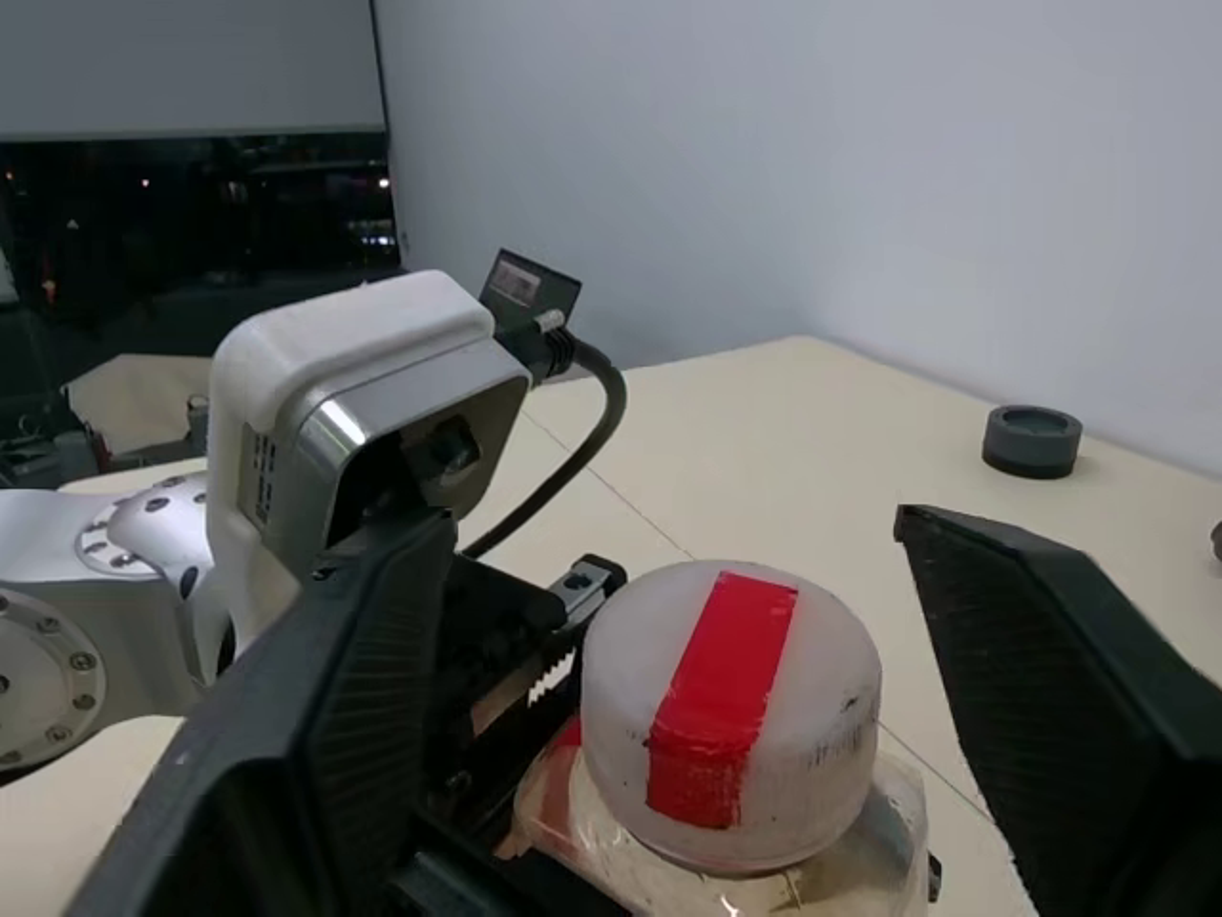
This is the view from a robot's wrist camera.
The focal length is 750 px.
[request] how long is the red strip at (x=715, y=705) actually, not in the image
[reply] Best guess, 3.2 cm.
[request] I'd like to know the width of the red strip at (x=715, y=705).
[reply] Best guess: 1.1 cm.
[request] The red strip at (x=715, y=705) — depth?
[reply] That's 8.4 cm.
